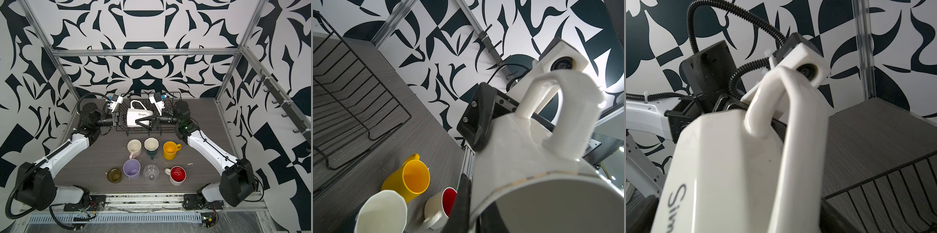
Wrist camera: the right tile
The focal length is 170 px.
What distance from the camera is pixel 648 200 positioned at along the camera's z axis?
0.241ft

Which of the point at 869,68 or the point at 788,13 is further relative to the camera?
the point at 869,68

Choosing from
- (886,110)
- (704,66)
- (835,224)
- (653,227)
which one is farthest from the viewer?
(886,110)

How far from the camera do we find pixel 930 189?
480mm

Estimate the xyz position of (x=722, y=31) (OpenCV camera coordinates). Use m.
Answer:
(-0.207, -0.284, 0.565)

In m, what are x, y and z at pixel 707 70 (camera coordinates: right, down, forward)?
(-0.097, -0.057, 0.206)

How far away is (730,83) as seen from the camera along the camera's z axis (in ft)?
0.72

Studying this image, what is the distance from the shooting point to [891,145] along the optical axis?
594mm

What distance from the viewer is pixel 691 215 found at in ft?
0.19

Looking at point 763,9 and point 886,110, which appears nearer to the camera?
point 763,9

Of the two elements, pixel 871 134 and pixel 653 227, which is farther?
pixel 871 134

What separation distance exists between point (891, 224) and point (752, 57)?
0.56 meters

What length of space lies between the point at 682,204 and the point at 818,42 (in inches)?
28.51

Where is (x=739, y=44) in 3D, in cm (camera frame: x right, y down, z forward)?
(-15.3, -25.0, 60.3)

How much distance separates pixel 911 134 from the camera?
1.991 feet

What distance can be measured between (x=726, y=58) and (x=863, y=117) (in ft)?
2.01

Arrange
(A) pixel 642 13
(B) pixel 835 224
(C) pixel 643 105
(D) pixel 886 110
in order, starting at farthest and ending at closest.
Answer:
1. (D) pixel 886 110
2. (A) pixel 642 13
3. (C) pixel 643 105
4. (B) pixel 835 224

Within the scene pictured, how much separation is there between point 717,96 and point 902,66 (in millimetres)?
655

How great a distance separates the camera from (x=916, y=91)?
2.193 ft

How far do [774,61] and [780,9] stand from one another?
1.734 feet

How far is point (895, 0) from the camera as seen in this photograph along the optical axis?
1.929ft

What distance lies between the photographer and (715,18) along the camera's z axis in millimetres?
541

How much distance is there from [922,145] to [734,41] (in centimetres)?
61.3
